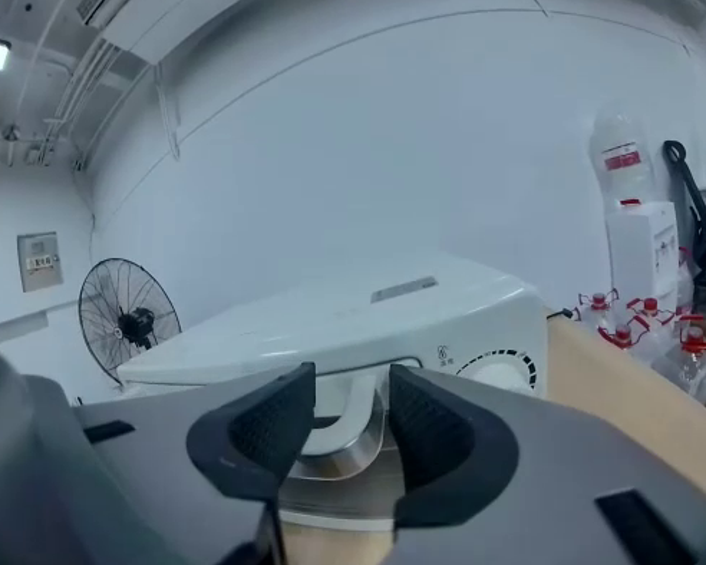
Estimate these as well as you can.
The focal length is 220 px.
Any dial in view?
yes
How far from the camera would you say the point at column 208, row 286 is?
The point at column 208, row 286 is at a depth of 1.238 m.
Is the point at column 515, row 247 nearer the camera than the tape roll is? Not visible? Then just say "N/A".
N/A
